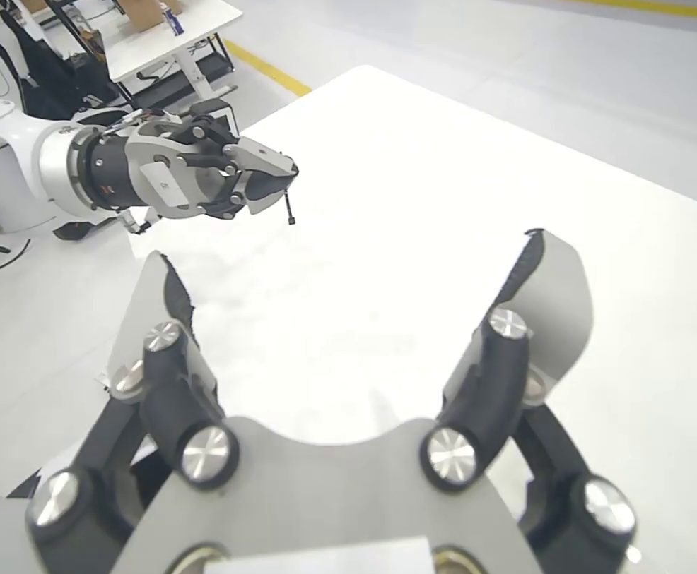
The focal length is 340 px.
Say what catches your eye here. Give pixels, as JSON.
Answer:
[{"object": "thin black zip tie", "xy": [290, 222]}]

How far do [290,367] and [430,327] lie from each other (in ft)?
0.520

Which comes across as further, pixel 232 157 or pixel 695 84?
pixel 695 84

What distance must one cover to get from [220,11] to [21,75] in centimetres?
87.1

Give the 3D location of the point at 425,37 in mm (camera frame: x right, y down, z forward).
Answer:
(477, -1521, 1712)

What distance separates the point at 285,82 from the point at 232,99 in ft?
1.257

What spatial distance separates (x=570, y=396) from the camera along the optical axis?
0.300 m

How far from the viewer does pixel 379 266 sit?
396mm

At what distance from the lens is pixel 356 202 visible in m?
0.449

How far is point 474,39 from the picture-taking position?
1.586 metres

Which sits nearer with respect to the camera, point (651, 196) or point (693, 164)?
point (651, 196)

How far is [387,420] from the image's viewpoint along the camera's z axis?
321 mm

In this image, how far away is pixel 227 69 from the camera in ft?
6.781

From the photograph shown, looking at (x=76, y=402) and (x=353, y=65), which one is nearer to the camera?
(x=76, y=402)

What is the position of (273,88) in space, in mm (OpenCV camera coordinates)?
(-474, -1304, 1875)

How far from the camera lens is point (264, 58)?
207.4cm

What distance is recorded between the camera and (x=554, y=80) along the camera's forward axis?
4.370 ft

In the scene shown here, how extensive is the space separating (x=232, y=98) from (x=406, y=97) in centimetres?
191.0
